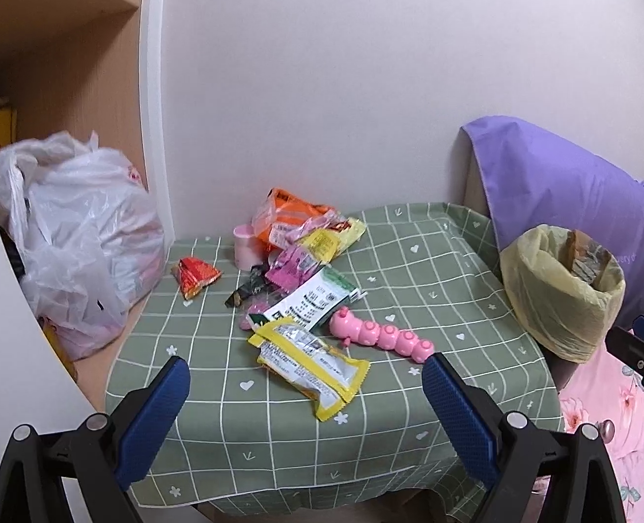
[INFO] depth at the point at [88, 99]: 35.0 centimeters
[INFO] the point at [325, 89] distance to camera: 48.0 centimeters
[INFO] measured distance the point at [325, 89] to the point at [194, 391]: 51.0 centimeters
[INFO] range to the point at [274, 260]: 46.8 centimeters
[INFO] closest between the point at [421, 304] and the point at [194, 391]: the point at [194, 391]
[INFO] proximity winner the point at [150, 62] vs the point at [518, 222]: the point at [150, 62]
